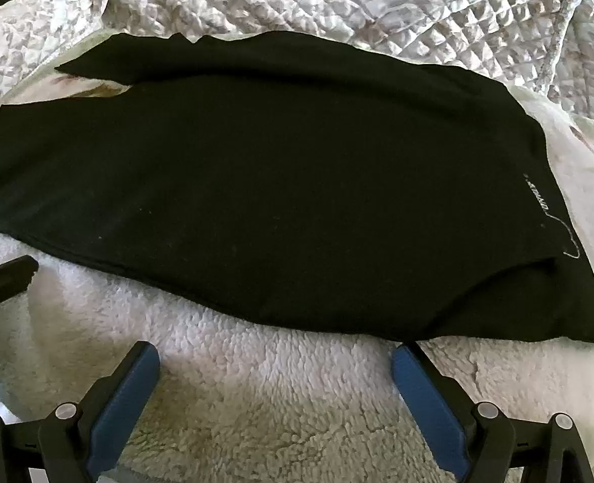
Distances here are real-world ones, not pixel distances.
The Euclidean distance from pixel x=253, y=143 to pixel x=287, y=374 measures 12.7 centimeters.
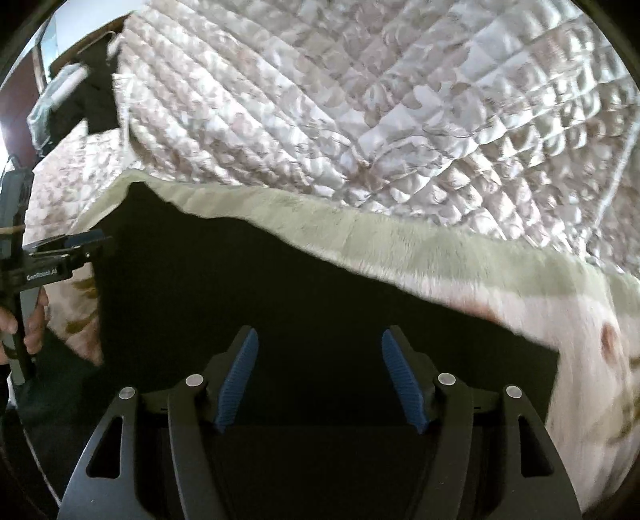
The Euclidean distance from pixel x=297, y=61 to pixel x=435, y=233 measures 24.5 centimeters.
